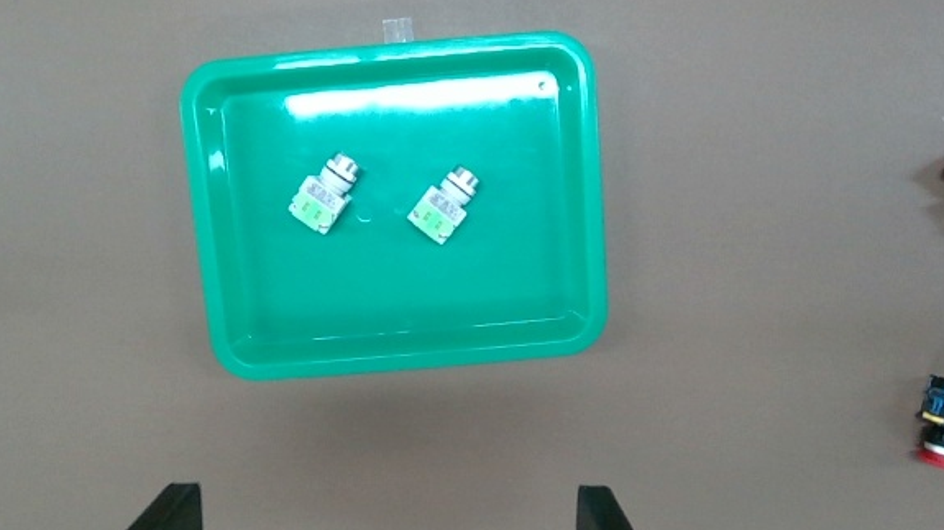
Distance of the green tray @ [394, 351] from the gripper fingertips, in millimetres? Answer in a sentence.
Distance from the claw tips to the green tray @ [394, 351] is estimated at 378mm.

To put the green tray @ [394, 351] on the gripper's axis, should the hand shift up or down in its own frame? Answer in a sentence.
In gripper coordinates, pointing straight at the green tray @ [394, 351] requires the gripper to move down.

